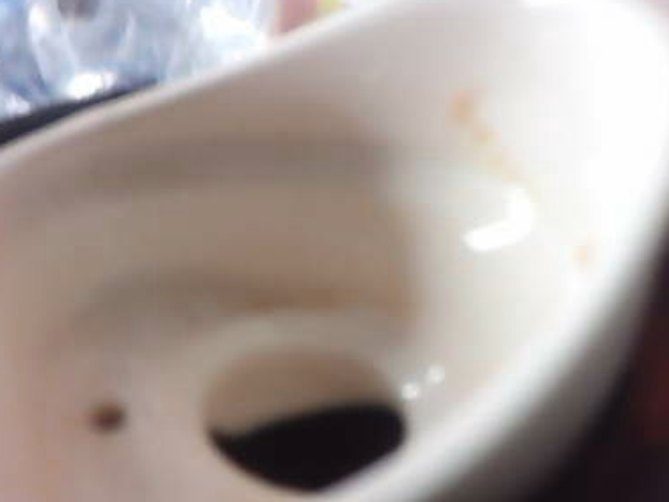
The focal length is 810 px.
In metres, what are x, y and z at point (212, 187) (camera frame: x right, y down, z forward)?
(-0.009, -0.005, 0.060)

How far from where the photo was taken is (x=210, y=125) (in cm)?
5.9

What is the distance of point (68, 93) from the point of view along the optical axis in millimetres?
255

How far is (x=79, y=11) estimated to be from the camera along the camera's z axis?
250 millimetres

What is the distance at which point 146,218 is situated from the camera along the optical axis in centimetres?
6.0

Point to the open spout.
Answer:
[308, 308]

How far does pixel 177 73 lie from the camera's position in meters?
0.254

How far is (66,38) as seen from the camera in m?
0.252

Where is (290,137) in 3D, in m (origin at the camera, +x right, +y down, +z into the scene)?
(-0.003, -0.008, 0.059)

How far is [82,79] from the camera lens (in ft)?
0.839

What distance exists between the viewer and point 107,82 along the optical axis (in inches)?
10.11

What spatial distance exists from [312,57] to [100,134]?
1.6cm
